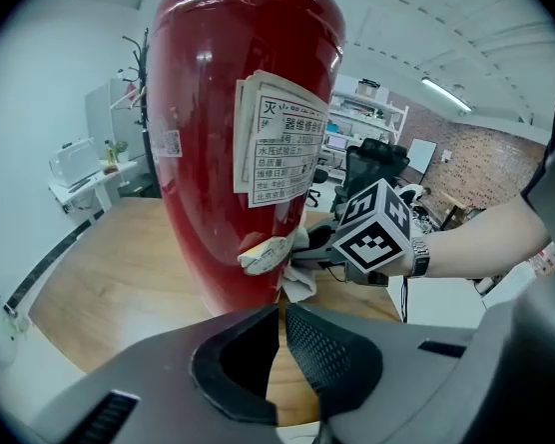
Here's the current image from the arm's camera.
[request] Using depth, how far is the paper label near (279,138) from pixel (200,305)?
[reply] approximately 32.1 centimeters
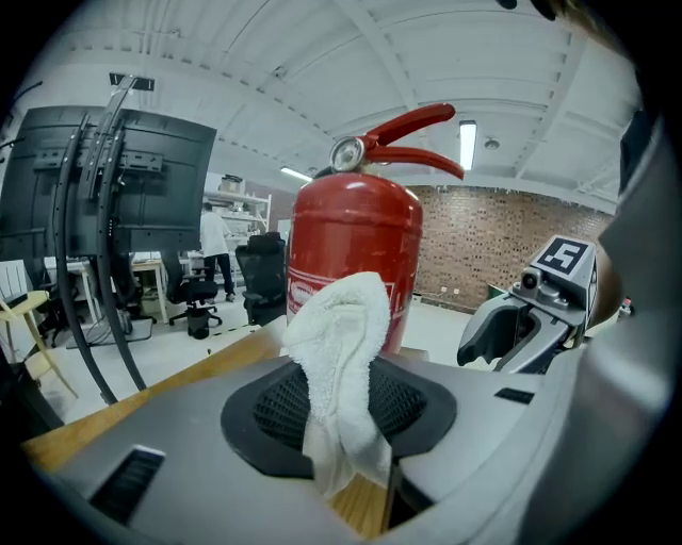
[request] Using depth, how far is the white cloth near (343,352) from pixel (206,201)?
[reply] approximately 374.4 centimeters
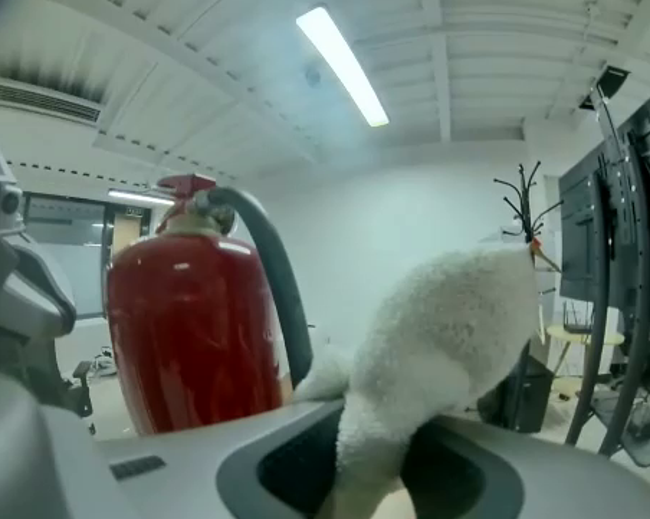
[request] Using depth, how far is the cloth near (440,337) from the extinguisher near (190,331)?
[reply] approximately 12.8 centimeters
